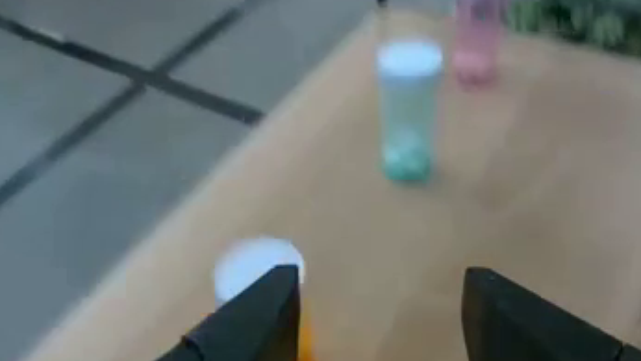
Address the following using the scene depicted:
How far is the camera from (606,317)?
8.78 inches

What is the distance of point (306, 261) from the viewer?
25.4 centimetres

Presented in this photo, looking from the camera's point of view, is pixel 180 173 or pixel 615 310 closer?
pixel 615 310

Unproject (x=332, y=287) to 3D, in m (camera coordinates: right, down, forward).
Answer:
(0.005, 0.044, 0.244)

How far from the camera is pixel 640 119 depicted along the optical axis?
29.7cm

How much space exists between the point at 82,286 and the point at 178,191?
0.363 meters

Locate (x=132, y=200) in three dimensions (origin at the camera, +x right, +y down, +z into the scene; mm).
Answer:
(-523, 57, 1688)

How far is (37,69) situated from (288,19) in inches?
36.41

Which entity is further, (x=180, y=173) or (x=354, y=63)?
(x=180, y=173)

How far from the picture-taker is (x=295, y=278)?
0.098 metres

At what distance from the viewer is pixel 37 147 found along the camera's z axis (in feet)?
6.175

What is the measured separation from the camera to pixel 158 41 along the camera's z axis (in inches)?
88.37

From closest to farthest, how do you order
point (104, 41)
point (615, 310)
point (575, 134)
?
1. point (615, 310)
2. point (575, 134)
3. point (104, 41)

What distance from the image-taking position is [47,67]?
2.183 m

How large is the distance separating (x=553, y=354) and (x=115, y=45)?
93.72 inches

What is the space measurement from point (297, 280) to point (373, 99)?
0.779 feet

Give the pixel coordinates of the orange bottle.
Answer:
(249, 261)

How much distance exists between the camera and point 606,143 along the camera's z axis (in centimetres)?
28.7
